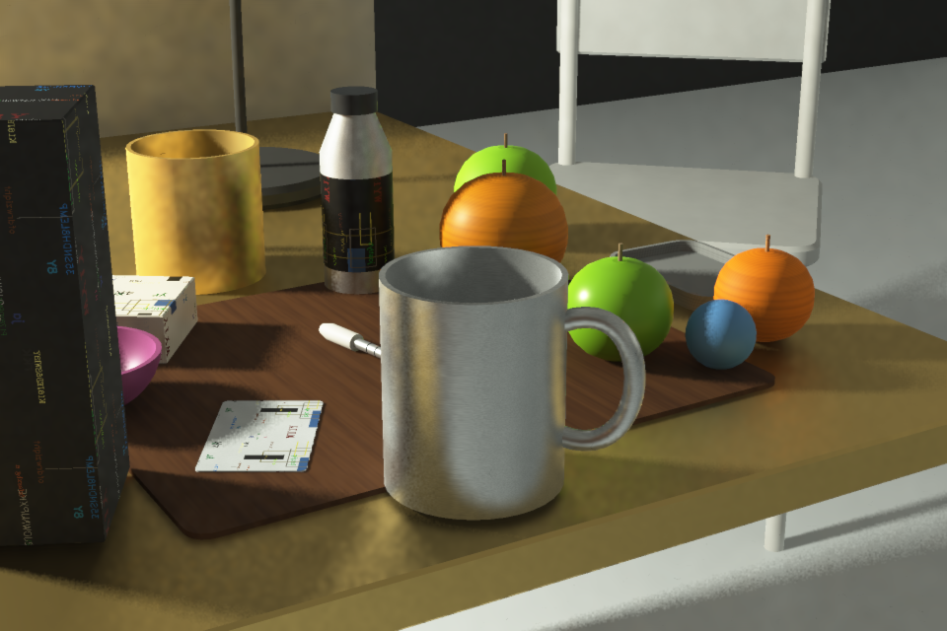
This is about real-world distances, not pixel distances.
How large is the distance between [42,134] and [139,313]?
0.265 meters

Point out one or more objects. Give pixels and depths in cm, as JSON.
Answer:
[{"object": "bottle", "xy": [356, 193], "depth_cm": 92.1}, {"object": "plug", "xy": [348, 339], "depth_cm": 84.2}]

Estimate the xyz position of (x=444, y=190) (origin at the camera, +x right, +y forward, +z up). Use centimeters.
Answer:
(-2.4, 120.4, 10.5)

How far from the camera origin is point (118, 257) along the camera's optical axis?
1.030 m

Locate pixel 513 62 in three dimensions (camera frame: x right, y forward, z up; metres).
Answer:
(0.136, 4.884, 0.861)

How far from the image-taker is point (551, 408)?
2.132 feet

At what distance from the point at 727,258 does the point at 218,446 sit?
16.79 inches

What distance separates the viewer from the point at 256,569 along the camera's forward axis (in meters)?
0.613

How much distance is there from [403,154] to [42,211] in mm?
766

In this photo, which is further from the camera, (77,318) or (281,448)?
(281,448)

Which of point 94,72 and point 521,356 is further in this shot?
point 94,72

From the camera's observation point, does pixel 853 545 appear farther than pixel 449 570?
Yes

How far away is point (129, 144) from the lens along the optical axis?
0.961 metres

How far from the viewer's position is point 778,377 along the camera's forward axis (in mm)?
815

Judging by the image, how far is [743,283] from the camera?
33.16 inches

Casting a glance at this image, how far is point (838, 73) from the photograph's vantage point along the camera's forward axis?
566.1 centimetres

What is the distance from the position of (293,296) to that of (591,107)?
4198mm

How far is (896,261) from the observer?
3.366m
